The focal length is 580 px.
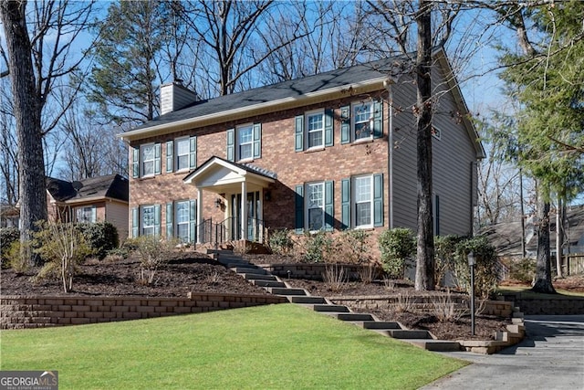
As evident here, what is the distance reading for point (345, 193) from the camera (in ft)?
59.1

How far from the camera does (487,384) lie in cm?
670

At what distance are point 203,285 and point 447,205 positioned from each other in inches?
450

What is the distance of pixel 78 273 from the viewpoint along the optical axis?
1291 centimetres

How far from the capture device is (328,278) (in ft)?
47.8

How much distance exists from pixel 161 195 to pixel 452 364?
16.3 metres

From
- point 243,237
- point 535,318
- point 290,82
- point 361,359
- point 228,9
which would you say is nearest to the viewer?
point 361,359

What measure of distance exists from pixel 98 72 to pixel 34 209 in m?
15.9

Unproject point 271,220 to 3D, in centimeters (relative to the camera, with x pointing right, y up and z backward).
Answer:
(-69, -85, -1939)

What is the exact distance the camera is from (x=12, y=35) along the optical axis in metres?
15.1

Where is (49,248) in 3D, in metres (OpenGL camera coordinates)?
(-5.09, -1.13, -12.20)

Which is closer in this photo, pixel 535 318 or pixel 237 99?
pixel 535 318

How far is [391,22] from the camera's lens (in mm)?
11867

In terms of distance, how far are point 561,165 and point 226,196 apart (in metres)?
12.8

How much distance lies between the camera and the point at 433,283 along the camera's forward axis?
1337 cm

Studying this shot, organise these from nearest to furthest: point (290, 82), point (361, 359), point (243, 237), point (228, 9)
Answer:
point (361, 359) < point (243, 237) < point (290, 82) < point (228, 9)

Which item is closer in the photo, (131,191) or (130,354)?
(130,354)

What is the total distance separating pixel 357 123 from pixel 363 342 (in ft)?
33.9

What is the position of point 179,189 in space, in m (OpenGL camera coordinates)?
(-4.23, 0.21, -21.81)

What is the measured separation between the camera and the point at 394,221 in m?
17.3

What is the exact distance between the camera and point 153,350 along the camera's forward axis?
802cm

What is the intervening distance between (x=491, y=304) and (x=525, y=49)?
230 inches

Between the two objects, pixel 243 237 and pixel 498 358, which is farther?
pixel 243 237
